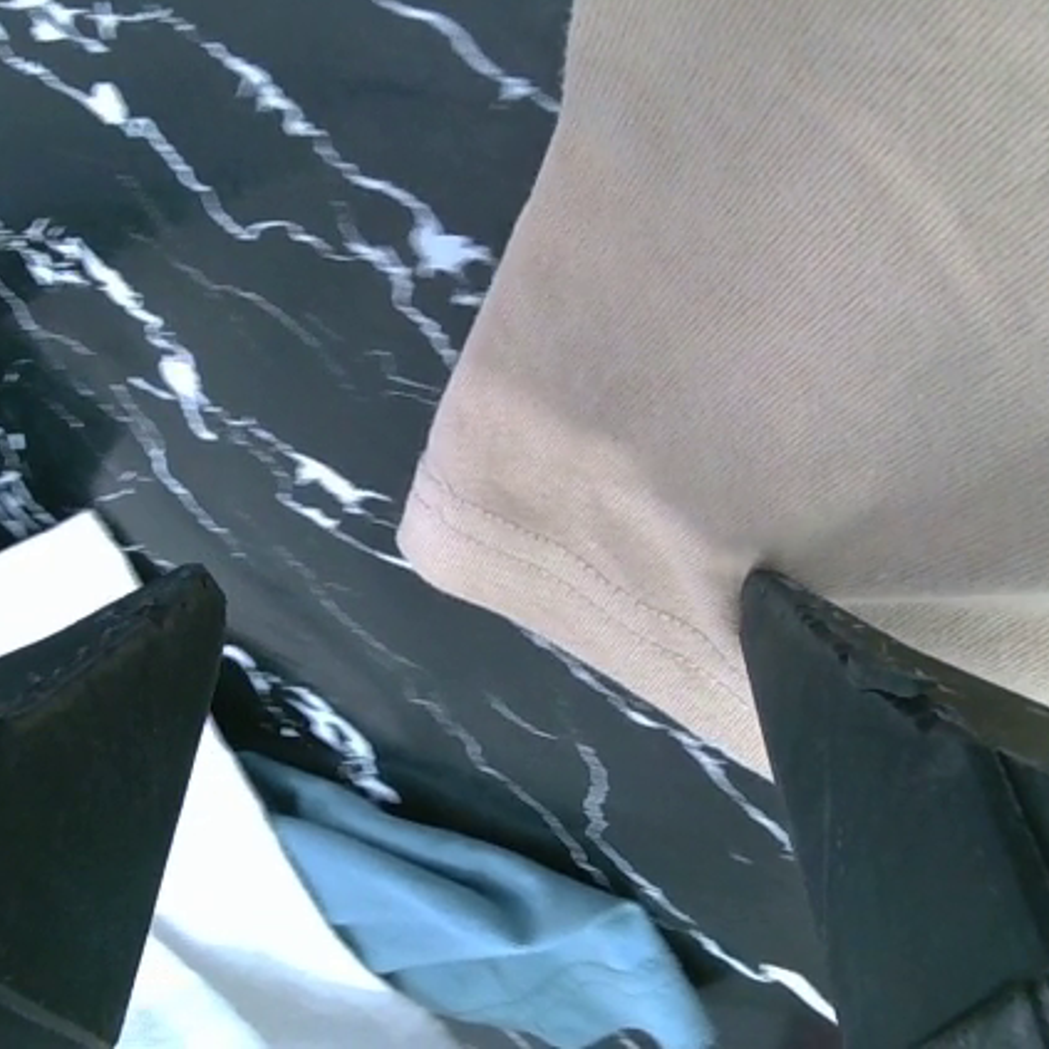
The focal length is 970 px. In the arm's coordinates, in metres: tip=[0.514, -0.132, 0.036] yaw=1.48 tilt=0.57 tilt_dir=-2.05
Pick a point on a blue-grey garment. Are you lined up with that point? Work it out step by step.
Blue-grey garment: pixel (482, 936)
Where the gripper would land: (543, 516)
Error right in the picture ≈ -0.003 m
Error up in the picture ≈ -0.128 m
Picture right, in the arm's axes = (cos(yaw), sin(yaw)) = (cos(1.48), sin(1.48)) = (0.091, 0.996)
Picture up, in the arm's axes = (-sin(yaw), cos(yaw)) = (-0.996, 0.091)
Move = error right * picture right + error up * picture up = -0.003 * (0.091, 0.996) + (-0.128) * (-0.996, 0.091) = (0.127, -0.015) m
Goal = tip + move = (0.514, -0.132) + (0.127, -0.015) = (0.641, -0.147) m
Distance to move = sqrt(0.127^2 + (-0.015)^2) = 0.128 m
Lined up (within 0.02 m)? 0.128 >= 0.02, so no
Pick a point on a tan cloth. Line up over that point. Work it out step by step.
Tan cloth: pixel (884, 303)
Where the gripper would land: (543, 516)
Error right in the picture ≈ 0.043 m
Error up in the picture ≈ 0.053 m
Picture right, in the arm's axes = (cos(yaw), sin(yaw)) = (cos(1.48), sin(1.48)) = (0.091, 0.996)
Picture up, in the arm's axes = (-sin(yaw), cos(yaw)) = (-0.996, 0.091)
Move = error right * picture right + error up * picture up = 0.043 * (0.091, 0.996) + 0.053 * (-0.996, 0.091) = (-0.049, 0.048) m
Goal = tip + move = (0.514, -0.132) + (-0.049, 0.048) = (0.465, -0.084) m
Distance to move = sqrt((-0.049)^2 + 0.048^2) = 0.069 m
Already lined up (within 0.02 m)? 0.069 >= 0.02, so no
